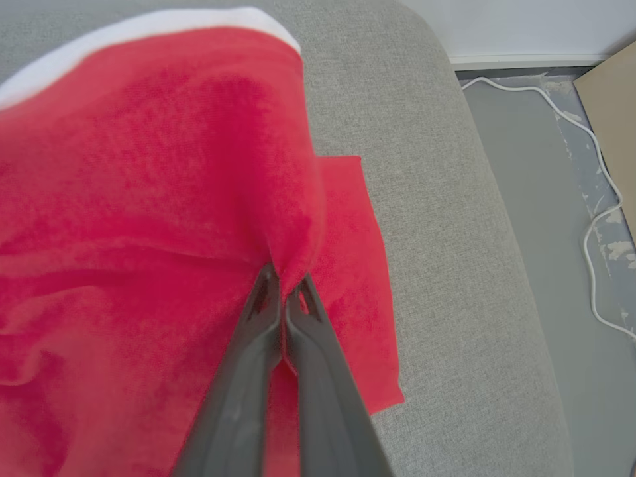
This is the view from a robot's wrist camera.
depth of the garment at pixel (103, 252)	5.4 inches.
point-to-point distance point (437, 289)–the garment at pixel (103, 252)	8.0 inches.
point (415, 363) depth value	8.4 inches.
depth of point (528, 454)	8.7 inches.
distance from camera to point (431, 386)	8.4 inches.
